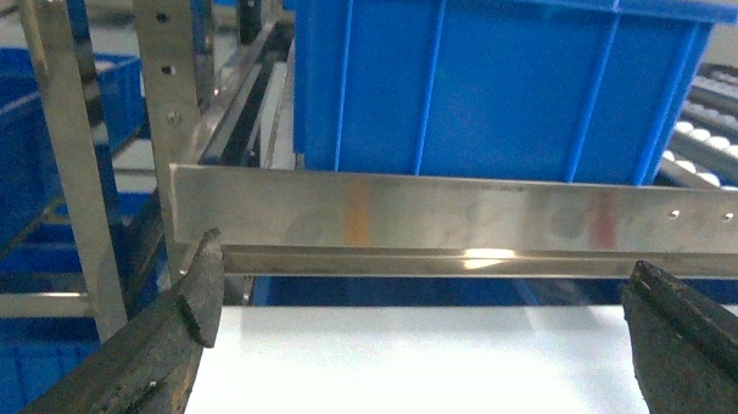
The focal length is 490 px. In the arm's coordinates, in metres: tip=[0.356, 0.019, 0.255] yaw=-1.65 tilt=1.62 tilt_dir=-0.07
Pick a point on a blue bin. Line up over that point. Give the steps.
Blue bin: at (431, 71)
Where the gripper would land: below the picture
Offset right in the picture ≈ 0.039 m
Offset up in the picture ≈ 0.287 m
Picture right, in the arm's axes = (cos(yaw), sin(yaw)) = (cos(-1.65), sin(-1.65)) = (-0.079, -0.997)
Picture up, in the arm's axes = (-sin(yaw), cos(yaw)) = (0.997, -0.079)
Move = offset right × picture right + offset up × picture up = 0.039 × (-0.079, -0.997) + 0.287 × (0.997, -0.079) = (0.283, -0.062) m
Goal = tip + move = (0.356, 0.019) + (0.283, -0.062) = (0.639, -0.043) m
Length of the move = √(0.283² + (-0.062)²) = 0.290 m
Lined up before the move (within 0.02 m)? 0.290 ≥ 0.02, so no
